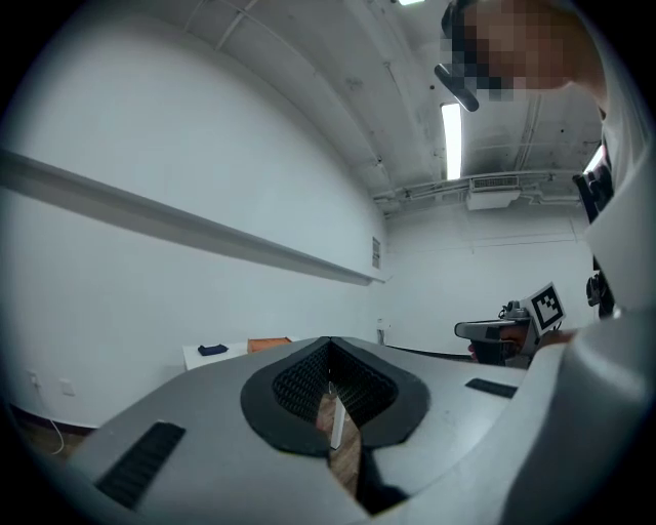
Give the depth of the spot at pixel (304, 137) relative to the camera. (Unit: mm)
1431mm
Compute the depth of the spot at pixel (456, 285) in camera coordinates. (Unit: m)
2.426m
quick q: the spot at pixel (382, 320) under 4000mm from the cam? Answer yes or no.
yes
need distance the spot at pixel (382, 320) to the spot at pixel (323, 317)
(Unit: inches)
71.8in
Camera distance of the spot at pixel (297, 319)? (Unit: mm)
1442mm
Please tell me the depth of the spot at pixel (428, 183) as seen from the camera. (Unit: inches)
86.1in
